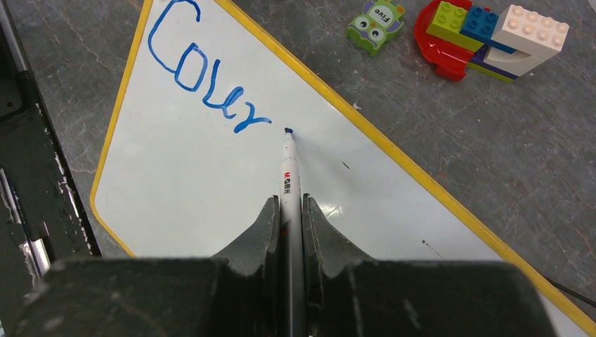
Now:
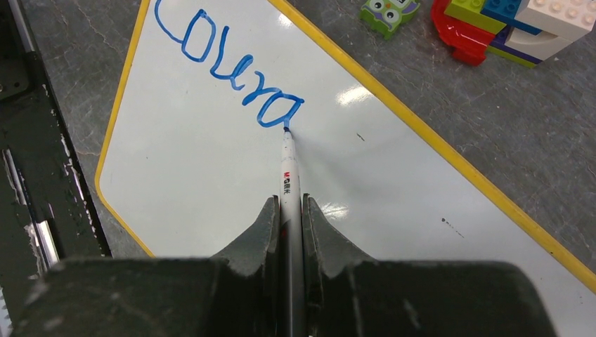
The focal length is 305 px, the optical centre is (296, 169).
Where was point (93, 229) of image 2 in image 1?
[89, 246]
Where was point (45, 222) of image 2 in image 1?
[40, 240]
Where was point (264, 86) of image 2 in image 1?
[254, 116]
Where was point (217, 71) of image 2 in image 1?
[209, 100]
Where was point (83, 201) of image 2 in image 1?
[79, 218]
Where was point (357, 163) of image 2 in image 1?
[342, 189]
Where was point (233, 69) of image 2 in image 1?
[225, 99]
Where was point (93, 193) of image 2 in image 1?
[88, 210]
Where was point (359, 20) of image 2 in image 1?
[346, 38]
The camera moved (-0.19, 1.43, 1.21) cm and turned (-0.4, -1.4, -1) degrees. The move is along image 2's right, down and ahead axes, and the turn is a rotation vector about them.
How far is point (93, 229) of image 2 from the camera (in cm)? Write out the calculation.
Match in image 1: (89, 246)
Lens distortion: small
With the camera's turn undone = (89, 246) rotated by (0.4, 1.4, 1) degrees = (99, 239)
Shift in y = 239 - 229 = 10 px
Pixels from centre = 239 - 169 = 70 px
Depth = (focal length * move down - pixels from centre * move ahead) / shift = (305 * 1.43 - 70 * 1.21) / 10 = (436.15 - 84.7) / 10 = 351.45 / 10 = 35.1 cm
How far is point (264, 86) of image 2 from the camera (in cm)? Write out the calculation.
Match in image 1: (254, 116)
Lens distortion: small
With the camera's turn undone = (254, 116) rotated by (0.4, 1.4, 1) degrees = (262, 113)
Shift in y = 113 - 86 = 27 px
Pixels from centre = 113 - 169 = -56 px
Depth = (focal length * move down - pixels from centre * move ahead) / shift = (305 * 1.43 - (-56) * 1.21) / 27 = (436.15 - (-67.76)) / 27 = 503.91 / 27 = 18.7 cm
